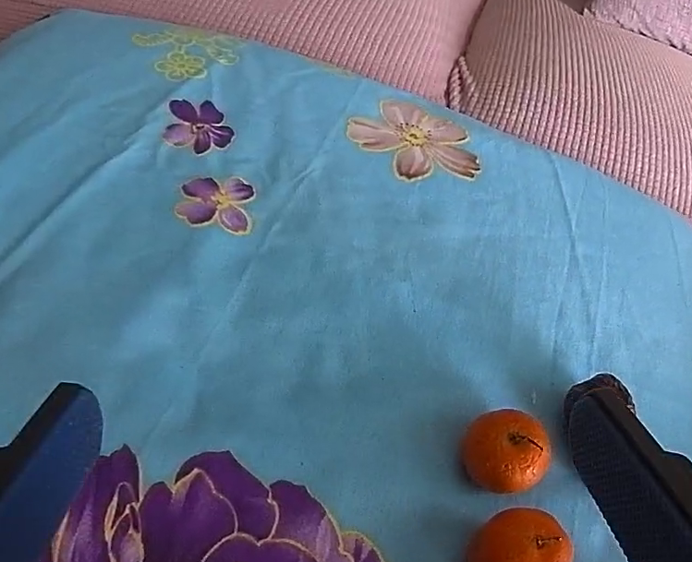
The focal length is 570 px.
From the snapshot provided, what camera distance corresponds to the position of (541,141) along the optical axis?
44.1 centimetres

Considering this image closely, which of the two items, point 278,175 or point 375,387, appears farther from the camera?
point 278,175

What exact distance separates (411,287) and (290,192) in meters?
0.083

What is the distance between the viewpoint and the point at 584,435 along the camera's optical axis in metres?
0.103

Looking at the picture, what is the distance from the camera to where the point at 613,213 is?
355 mm

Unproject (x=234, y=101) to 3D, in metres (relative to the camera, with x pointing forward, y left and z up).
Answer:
(0.337, 0.070, 0.112)

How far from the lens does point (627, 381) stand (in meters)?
0.270

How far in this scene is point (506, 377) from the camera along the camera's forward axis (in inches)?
10.10

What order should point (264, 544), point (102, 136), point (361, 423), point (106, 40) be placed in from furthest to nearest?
point (106, 40)
point (102, 136)
point (361, 423)
point (264, 544)

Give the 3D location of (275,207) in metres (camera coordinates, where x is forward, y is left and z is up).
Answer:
(0.291, 0.036, 0.038)

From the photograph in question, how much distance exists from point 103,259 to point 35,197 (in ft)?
0.181

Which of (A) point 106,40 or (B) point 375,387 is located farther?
(A) point 106,40

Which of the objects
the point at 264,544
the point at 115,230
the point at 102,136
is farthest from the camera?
the point at 102,136

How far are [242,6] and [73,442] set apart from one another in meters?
0.452

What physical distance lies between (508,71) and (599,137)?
112mm

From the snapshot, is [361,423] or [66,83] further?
[66,83]

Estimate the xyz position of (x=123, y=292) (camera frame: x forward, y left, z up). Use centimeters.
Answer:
(23.5, 9.7, -0.6)

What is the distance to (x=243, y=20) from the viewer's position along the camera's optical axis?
44.3cm

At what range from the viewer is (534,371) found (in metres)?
0.262

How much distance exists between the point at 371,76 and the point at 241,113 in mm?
162

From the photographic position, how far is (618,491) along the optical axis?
8.9cm

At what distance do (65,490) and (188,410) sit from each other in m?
0.122

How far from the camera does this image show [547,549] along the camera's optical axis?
0.583ft
